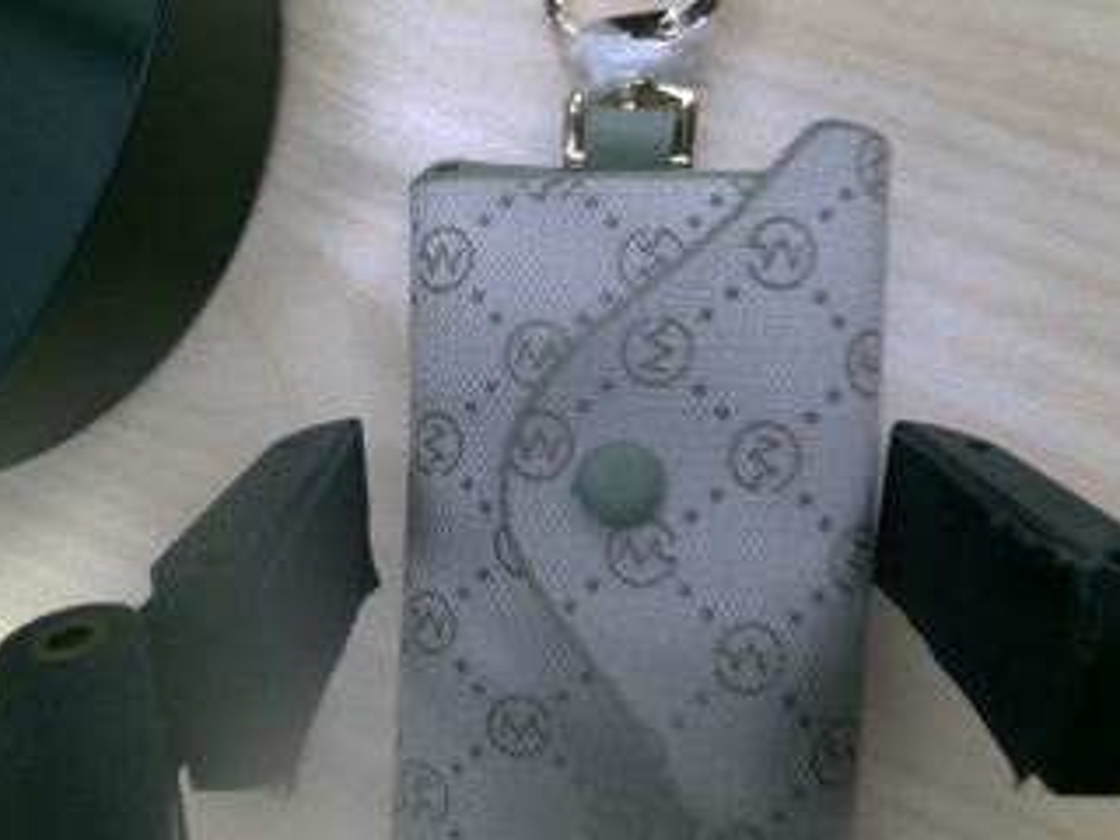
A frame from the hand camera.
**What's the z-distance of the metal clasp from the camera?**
10.6 centimeters

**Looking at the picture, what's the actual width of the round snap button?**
1.0 centimeters

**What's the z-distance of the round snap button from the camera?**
9.0 centimeters

